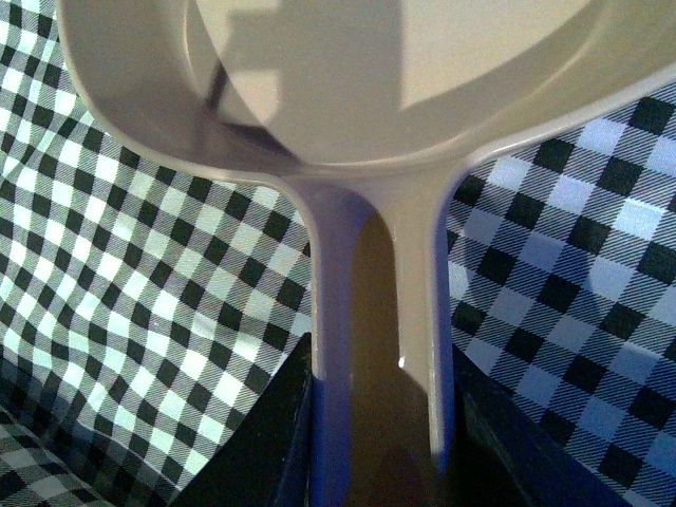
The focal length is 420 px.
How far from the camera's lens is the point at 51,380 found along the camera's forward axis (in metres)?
0.23

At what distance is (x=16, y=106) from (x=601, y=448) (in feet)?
1.05

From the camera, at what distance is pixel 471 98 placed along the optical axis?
0.462 feet

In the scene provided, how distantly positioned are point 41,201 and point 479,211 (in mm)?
223

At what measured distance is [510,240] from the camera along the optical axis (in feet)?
0.49

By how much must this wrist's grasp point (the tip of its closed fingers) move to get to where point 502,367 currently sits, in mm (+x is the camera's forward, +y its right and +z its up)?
(50, 50, -17)

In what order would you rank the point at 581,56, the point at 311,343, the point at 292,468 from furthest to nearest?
the point at 581,56 > the point at 311,343 > the point at 292,468

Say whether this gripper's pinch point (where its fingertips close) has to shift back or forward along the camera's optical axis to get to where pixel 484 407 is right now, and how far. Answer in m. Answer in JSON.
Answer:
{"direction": "back", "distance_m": 0.028}

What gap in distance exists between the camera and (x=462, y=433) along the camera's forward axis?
0.08 metres

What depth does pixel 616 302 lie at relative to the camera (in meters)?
0.14

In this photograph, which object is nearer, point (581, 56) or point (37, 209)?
point (581, 56)

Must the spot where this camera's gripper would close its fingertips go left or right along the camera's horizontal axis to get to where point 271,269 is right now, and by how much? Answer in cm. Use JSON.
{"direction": "left", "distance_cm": 3.7}

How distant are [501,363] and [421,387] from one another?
0.279 feet

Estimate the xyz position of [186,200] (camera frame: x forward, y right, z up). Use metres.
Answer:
(0.195, -0.070, 0.028)

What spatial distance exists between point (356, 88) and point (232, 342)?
0.387ft

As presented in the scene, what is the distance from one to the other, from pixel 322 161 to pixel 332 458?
0.355 feet

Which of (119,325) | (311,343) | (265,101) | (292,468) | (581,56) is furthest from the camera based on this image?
(119,325)

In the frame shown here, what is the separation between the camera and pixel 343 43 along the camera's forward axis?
151mm

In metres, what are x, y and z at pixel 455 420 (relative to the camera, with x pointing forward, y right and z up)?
(0.080, 0.022, -0.031)

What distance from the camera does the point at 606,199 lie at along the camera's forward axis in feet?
0.46

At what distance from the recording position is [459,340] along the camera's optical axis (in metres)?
0.16

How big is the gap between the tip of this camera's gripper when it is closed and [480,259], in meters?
0.07

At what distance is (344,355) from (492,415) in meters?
0.03

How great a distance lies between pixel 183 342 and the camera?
0.20 meters

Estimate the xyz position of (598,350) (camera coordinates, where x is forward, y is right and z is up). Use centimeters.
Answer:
(14.1, 8.8, -3.1)

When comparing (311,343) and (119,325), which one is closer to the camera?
(311,343)

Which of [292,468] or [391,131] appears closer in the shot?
[292,468]
